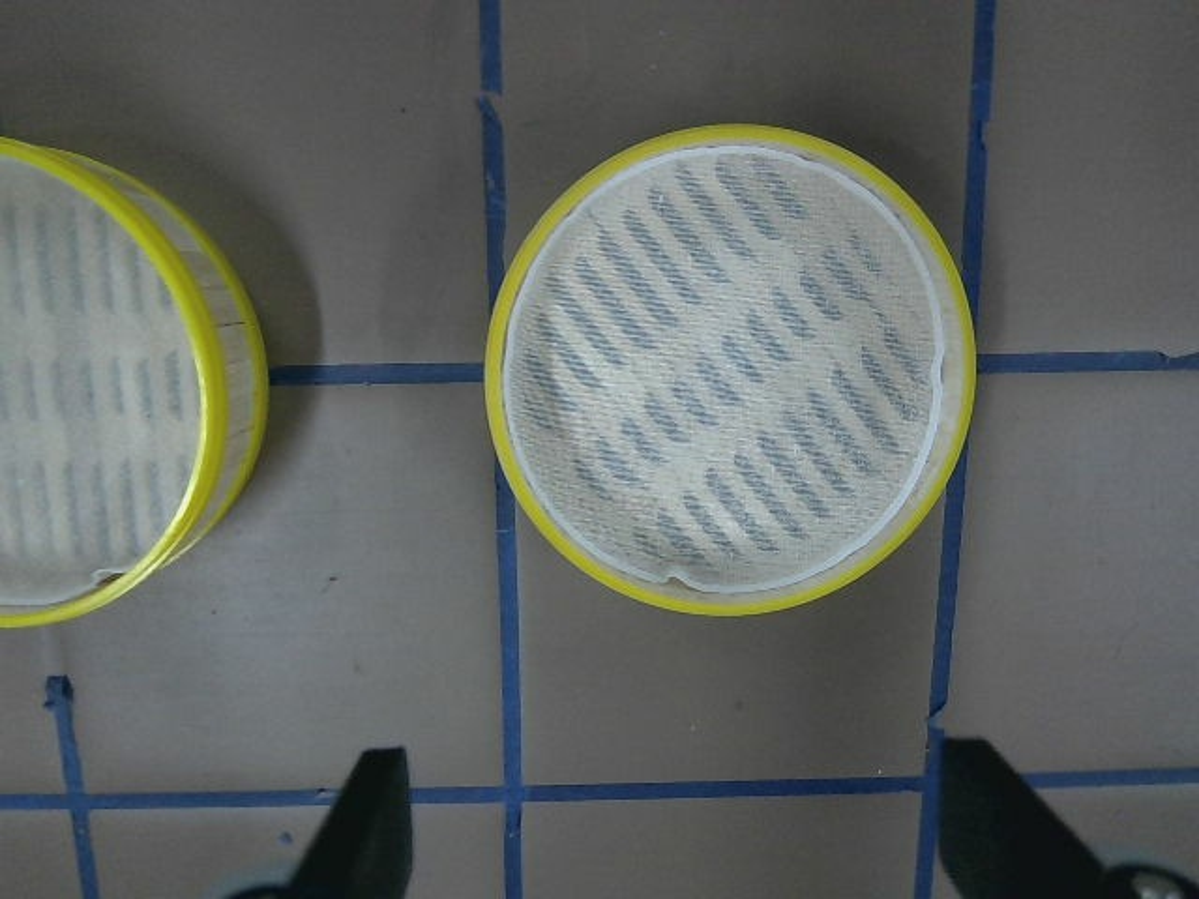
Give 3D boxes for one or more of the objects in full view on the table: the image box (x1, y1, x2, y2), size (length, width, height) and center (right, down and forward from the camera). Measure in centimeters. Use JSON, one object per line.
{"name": "round yellow-rimmed container", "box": [485, 125, 976, 616], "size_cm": [22.2, 22.0, 4.9], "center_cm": [5.9, -3.6, 42.3]}

